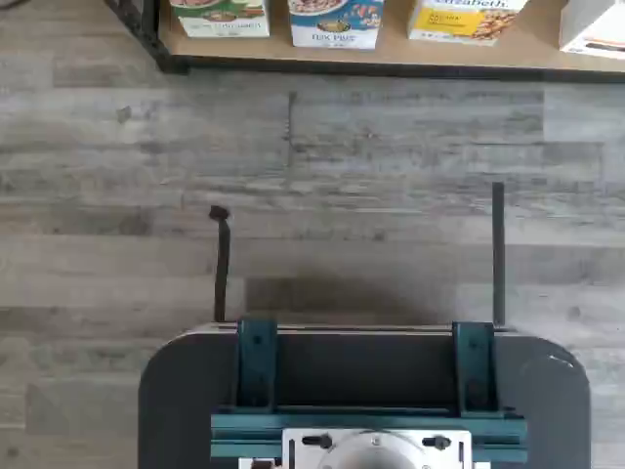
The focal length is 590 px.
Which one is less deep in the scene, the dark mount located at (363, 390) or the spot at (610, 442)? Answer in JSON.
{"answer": "dark mount located at (363, 390)"}

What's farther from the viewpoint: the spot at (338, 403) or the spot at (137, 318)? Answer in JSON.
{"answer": "spot at (137, 318)"}

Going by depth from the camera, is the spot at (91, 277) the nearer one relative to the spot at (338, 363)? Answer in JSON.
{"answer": false}

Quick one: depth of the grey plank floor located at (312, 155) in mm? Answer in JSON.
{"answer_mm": 987}

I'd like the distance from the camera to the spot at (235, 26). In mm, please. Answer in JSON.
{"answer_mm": 867}

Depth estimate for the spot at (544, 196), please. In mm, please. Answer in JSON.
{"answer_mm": 979}

